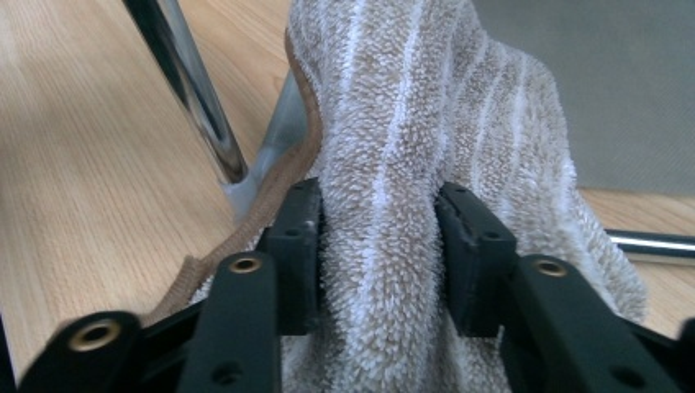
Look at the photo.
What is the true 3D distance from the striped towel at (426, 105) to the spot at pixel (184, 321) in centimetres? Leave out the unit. 8.0
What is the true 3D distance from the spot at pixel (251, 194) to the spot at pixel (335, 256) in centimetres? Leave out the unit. 6.5
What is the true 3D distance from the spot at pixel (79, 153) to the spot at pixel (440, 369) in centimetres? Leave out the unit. 17.6
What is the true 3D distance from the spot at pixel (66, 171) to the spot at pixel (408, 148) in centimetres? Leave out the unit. 15.3
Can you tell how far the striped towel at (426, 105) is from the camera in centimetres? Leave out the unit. 10.1
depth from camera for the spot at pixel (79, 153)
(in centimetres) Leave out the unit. 16.2
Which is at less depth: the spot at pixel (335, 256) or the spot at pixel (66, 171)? spot at pixel (335, 256)
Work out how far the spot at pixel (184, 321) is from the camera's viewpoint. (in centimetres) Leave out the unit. 6.4
